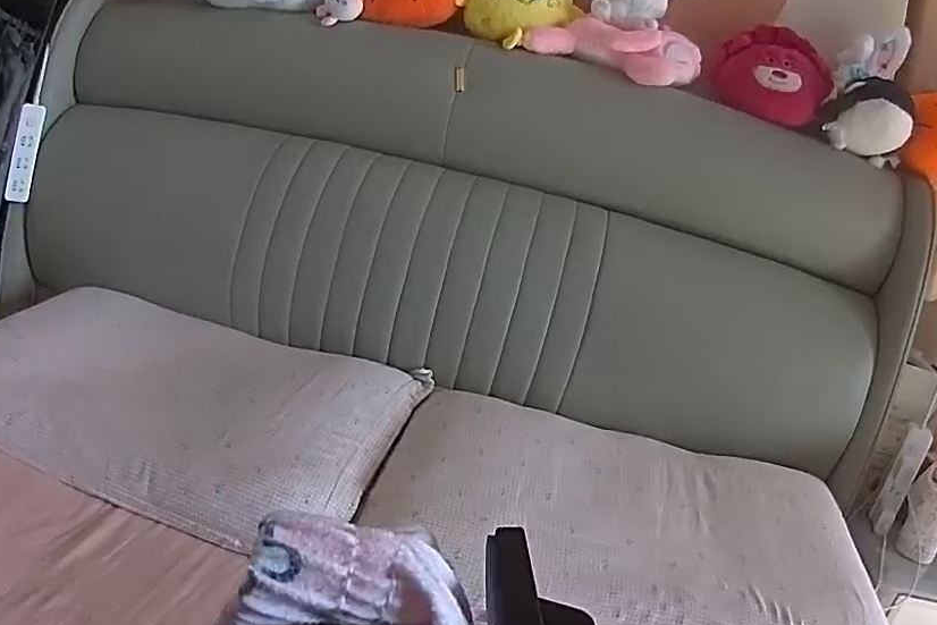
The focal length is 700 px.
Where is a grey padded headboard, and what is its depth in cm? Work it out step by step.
Position in the image: (568, 239)
Endpoints: (437, 382), (510, 53)
Apparent span = sqrt((510 - 437)**2 + (382 - 53)**2) = 337 px
Actual span ~ 51.5 cm
Depth = focal length * actual span / apparent span = 700 * 51.5 / 337 = 107.0 cm
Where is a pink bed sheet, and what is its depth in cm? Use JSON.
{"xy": [58, 608], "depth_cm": 55.1}
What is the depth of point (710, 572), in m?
0.76
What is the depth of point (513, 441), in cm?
91.8
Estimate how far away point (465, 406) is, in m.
0.98
